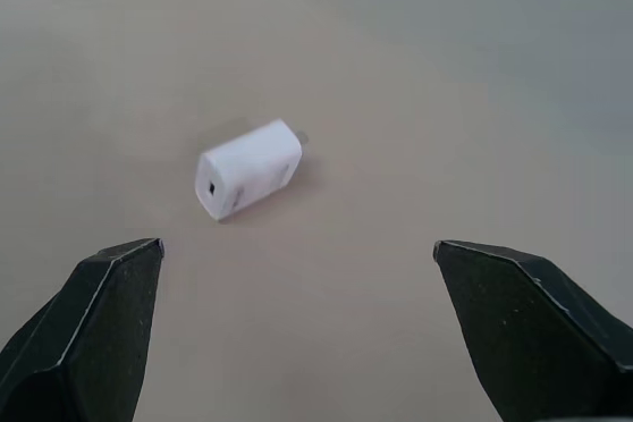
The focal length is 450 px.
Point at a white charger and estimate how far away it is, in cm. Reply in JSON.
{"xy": [245, 169], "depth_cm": 21.4}
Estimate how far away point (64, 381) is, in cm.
5.8
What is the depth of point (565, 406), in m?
0.064
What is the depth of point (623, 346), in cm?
5.9
